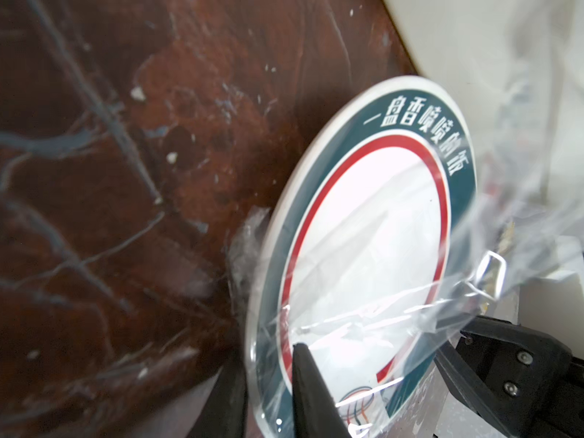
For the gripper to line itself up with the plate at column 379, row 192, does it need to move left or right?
right
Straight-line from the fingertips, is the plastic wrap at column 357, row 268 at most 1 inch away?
no
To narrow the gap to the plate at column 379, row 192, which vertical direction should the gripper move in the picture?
up
